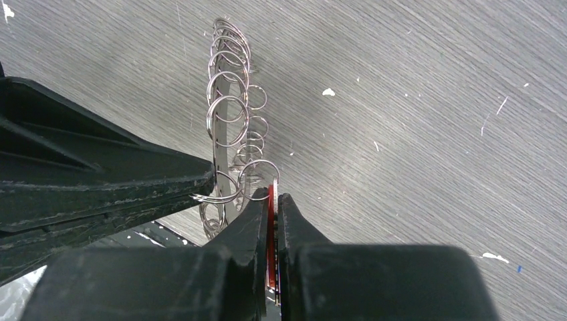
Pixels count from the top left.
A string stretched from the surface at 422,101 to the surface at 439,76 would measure 1.0in.
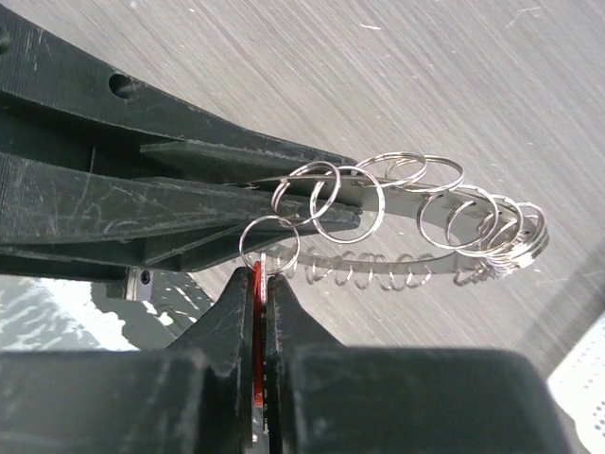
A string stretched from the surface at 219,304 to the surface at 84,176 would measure 2.0in.
